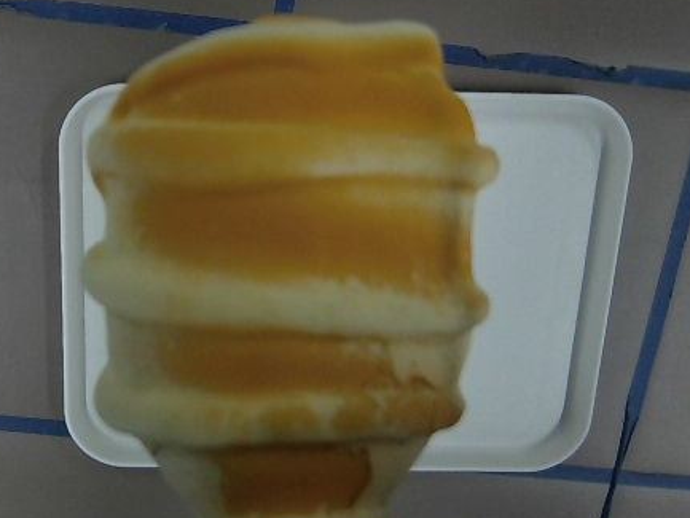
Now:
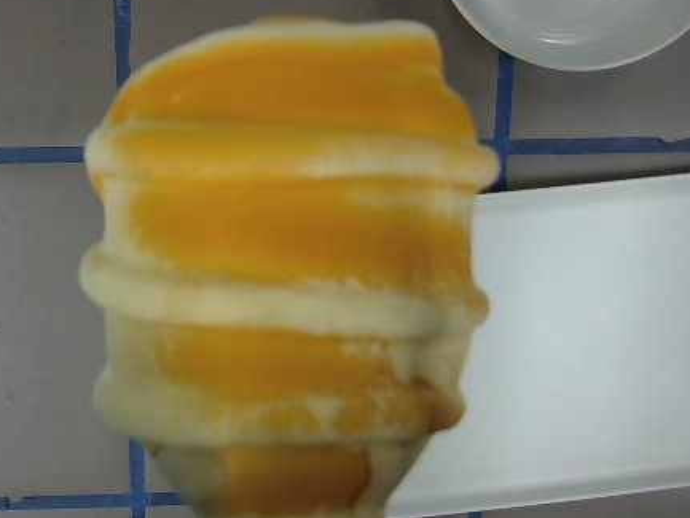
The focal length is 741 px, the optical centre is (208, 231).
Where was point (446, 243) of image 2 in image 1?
moved
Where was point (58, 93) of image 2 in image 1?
out of view
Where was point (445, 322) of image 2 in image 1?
moved
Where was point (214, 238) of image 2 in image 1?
moved
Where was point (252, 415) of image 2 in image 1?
moved
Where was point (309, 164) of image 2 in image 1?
moved
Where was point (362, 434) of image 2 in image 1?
moved
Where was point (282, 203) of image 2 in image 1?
moved
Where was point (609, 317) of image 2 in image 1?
hidden
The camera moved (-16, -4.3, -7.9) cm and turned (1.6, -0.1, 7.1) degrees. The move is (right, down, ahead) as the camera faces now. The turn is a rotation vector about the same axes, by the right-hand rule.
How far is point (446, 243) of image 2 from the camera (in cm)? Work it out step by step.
In image 1: it moved, so can't triangulate
Estimated depth ≈ 11.0 cm
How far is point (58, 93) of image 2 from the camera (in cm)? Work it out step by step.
In image 1: out of view, so can't triangulate
Estimated depth ≈ 45.6 cm
